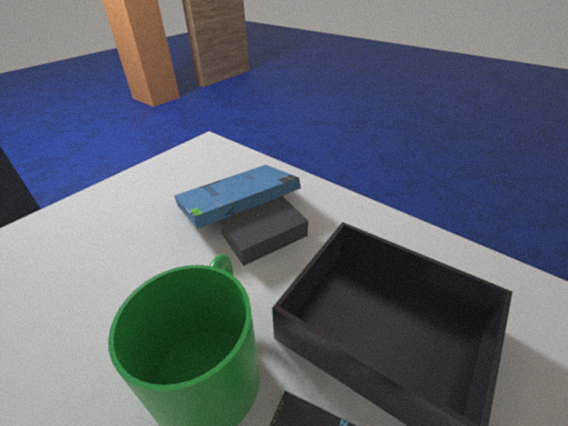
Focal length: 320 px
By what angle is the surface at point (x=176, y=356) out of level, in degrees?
0 deg.

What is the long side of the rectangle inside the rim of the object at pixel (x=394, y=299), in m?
0.149 m.

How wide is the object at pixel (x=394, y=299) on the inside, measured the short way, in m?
0.117 m.

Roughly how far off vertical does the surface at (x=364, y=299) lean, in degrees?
90 deg.

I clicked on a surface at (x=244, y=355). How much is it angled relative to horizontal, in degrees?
90 deg.

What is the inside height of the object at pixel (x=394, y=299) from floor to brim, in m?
0.044 m.

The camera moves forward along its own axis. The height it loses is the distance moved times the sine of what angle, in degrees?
40 deg.

